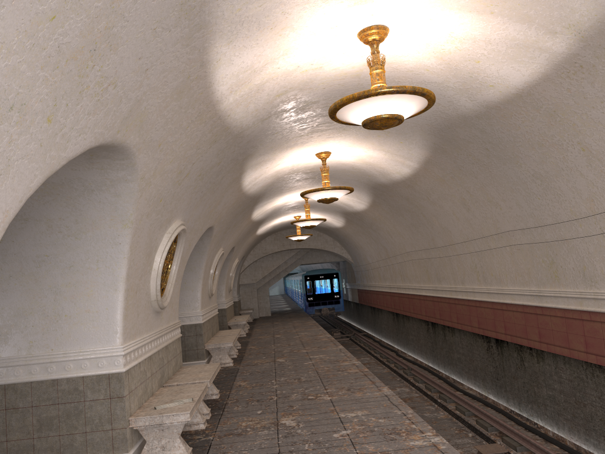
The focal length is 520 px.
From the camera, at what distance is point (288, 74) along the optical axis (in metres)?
5.52

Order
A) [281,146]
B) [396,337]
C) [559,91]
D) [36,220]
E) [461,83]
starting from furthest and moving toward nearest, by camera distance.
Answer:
[396,337]
[281,146]
[461,83]
[559,91]
[36,220]

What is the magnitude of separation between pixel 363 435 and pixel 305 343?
8.41 m

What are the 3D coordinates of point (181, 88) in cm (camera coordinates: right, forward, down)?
(-97, 418, -110)

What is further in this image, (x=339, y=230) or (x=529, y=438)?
(x=339, y=230)

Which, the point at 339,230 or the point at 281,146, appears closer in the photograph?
the point at 281,146

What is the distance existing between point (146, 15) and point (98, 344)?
344 centimetres

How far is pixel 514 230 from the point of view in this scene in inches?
324

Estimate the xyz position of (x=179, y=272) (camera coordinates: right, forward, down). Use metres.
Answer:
(-1.94, 8.24, 0.72)

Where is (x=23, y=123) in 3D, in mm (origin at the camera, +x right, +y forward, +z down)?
(-1383, 2596, -511)

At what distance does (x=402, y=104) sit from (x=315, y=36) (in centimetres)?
104

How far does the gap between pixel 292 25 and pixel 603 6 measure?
8.00ft

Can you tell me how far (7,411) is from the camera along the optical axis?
5102 mm

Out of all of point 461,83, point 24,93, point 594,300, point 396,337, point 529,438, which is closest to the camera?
point 24,93

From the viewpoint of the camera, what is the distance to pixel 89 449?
16.8 ft

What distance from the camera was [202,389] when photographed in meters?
6.36

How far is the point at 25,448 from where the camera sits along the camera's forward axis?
16.7 ft

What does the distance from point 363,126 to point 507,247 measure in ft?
15.9

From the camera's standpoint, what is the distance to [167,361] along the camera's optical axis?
7.32 meters

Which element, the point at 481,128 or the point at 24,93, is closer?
the point at 24,93

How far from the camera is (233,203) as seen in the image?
10.3 meters

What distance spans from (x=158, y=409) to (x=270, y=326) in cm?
1484

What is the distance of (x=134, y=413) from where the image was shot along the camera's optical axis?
5415mm
